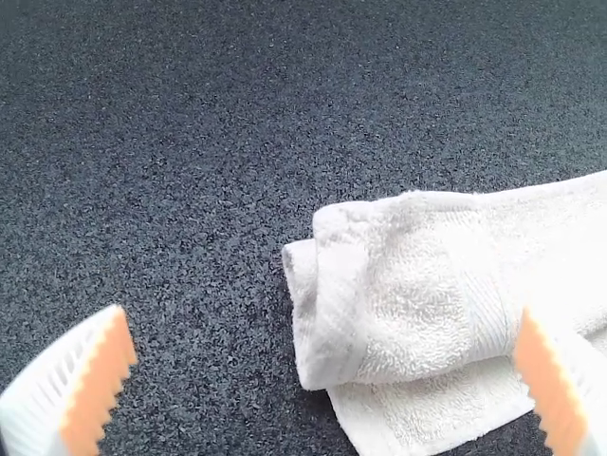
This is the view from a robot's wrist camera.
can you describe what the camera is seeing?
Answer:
a white terry cloth lies on a dark, speckled surface, running off the right side of the view. two blurry gripper fingers with white and orange parts poke in from the lower left and lower right. the rest of the surface in view looks clear.
What distance separates point [446, 159] from the camera, in centimeters? Number only.
Answer:
28
how about the towel at [417, 285], is it farther than 12 cm from the camera
Answer:
yes
The towel at [417, 285] is how far from point [324, 291], in centimeters? Number only.
Answer:
4
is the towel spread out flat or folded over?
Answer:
it's loosely folded over on itself, not spread flat.
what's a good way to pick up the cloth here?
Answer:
pinch a raised fold and lift gently
